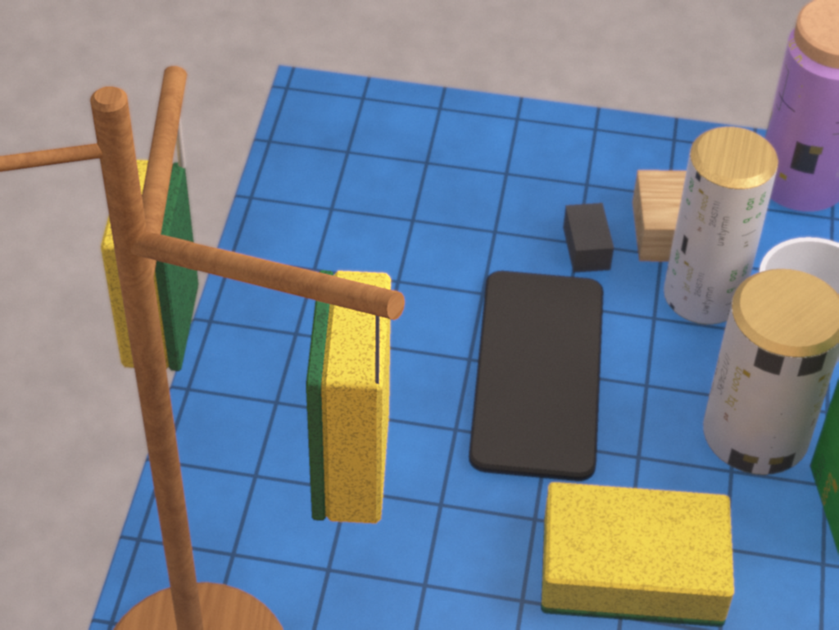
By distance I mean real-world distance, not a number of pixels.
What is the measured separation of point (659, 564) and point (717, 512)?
0.051 m

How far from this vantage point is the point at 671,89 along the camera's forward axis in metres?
2.623

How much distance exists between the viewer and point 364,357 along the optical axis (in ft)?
2.222

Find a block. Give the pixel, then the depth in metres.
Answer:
(587, 237), 1.164 metres

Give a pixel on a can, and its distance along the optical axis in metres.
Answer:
[773, 371], 0.990 metres

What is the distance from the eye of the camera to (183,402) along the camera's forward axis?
3.596 ft

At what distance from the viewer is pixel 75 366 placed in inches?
88.88

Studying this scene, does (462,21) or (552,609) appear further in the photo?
(462,21)

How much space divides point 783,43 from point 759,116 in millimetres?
176

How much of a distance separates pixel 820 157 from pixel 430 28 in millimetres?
1591

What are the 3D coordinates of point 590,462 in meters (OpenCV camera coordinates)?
(0.104, 0.089, 1.062)

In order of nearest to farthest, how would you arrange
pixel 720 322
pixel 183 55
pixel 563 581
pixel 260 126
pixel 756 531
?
pixel 563 581, pixel 756 531, pixel 720 322, pixel 260 126, pixel 183 55

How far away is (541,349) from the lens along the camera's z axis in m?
1.119

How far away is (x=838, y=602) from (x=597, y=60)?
5.709ft

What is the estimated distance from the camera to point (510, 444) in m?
1.070

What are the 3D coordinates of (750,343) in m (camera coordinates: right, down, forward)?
(0.186, 0.016, 0.986)

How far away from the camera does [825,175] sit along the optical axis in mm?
1180

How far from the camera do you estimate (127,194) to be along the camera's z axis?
26.60 inches

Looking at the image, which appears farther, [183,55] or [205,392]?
[183,55]
